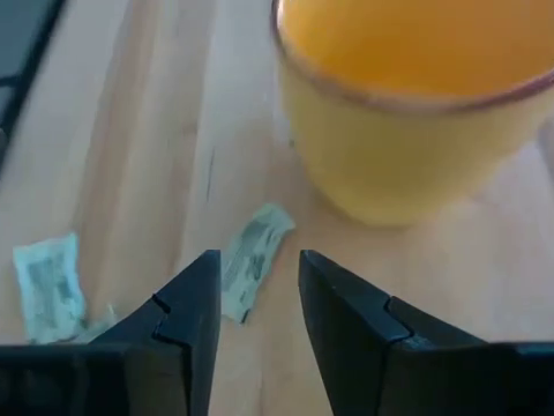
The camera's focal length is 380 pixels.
How far in front of the tool tip does the cup at (399, 154) sit along the gripper's pointing direction, ignoring sideways offset (centimetres)?
0.7 cm.
In the image from the wrist camera, what shift lines the gripper up on the cup at (399, 154)?
[A] 3.7 cm left; 3.3 cm up
[B] 3.7 cm right; 3.3 cm down
[C] 3.7 cm left; 3.3 cm down
[D] 3.7 cm right; 3.3 cm up
[D]
